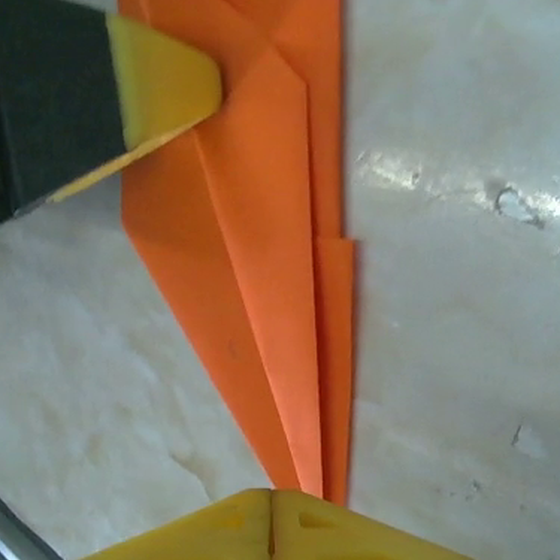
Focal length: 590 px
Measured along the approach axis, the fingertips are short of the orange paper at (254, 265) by 9.7 centimeters.
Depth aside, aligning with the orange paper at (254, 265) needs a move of 0.5 centimeters left and 0.3 centimeters up.
